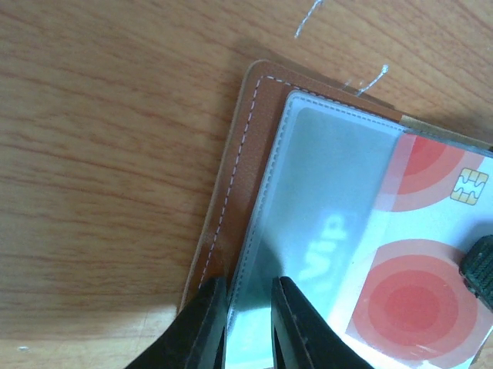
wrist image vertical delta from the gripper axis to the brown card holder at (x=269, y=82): up by 6.3 centimeters
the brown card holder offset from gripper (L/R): right by 0.5 centimeters
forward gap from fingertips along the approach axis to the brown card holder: 1.4 centimeters
